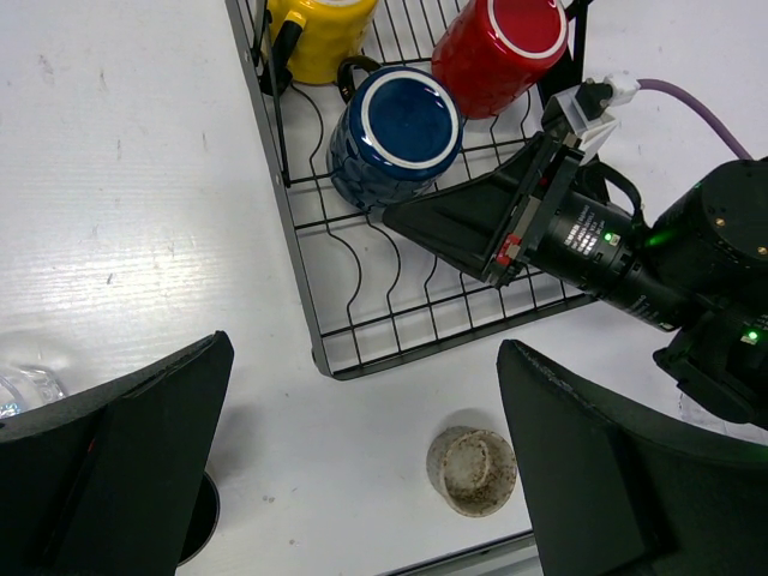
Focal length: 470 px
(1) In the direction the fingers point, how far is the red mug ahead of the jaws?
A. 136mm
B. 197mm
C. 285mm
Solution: C
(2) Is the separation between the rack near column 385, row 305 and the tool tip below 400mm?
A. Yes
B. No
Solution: A
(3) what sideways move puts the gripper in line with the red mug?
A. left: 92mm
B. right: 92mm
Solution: B
